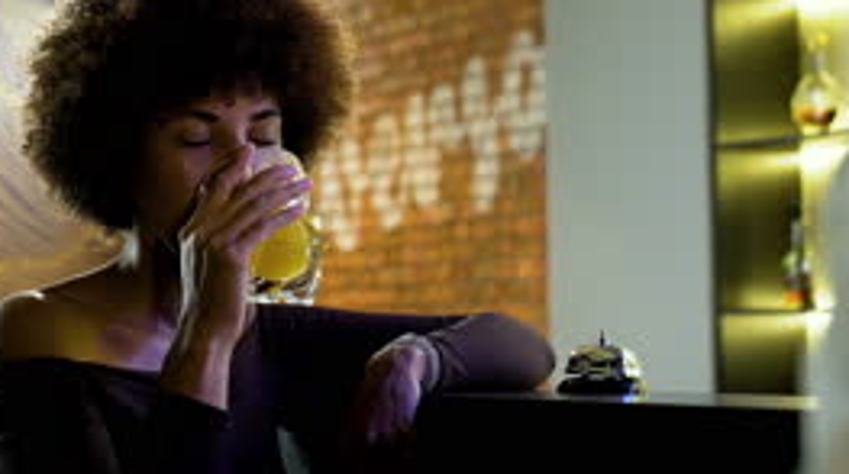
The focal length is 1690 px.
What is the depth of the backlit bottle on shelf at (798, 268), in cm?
448.8
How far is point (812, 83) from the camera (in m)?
4.521
